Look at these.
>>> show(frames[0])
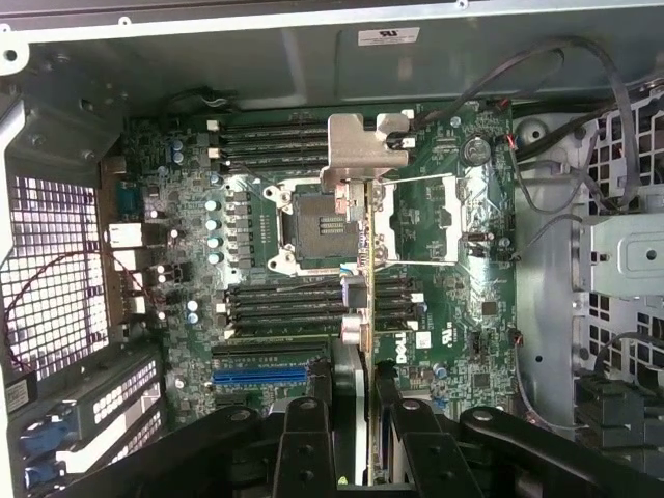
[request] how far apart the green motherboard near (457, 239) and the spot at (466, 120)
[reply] Approx. 10.5 cm
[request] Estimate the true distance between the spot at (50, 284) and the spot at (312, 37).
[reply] Approx. 20.0 cm
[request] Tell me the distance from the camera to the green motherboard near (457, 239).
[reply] Approx. 26.9 cm
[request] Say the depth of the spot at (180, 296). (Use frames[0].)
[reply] Approx. 32.5 cm
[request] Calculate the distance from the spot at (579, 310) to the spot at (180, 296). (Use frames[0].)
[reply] Approx. 32.8 cm
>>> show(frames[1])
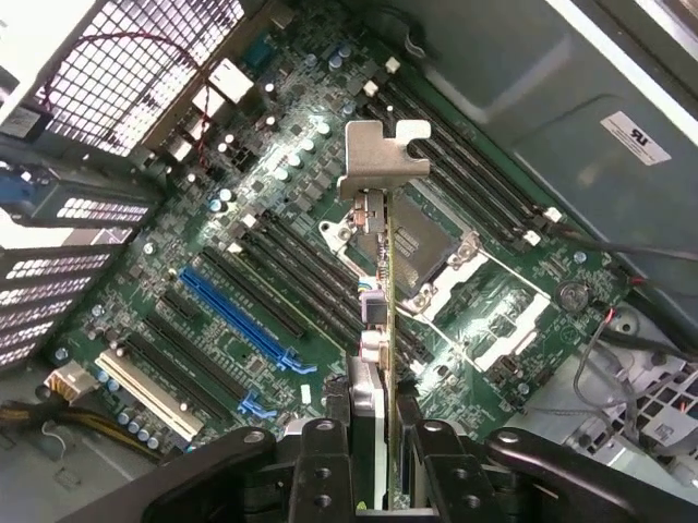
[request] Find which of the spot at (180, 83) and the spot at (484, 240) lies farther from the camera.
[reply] The spot at (484, 240)
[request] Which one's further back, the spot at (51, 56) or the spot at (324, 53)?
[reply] The spot at (324, 53)
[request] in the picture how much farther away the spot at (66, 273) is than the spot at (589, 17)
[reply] Approx. 11.1 cm
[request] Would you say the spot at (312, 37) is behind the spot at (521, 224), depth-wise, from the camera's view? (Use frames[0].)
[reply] No
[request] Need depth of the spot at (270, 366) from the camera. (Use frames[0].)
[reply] Approx. 32.7 cm
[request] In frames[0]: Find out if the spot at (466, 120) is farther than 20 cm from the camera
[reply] Yes
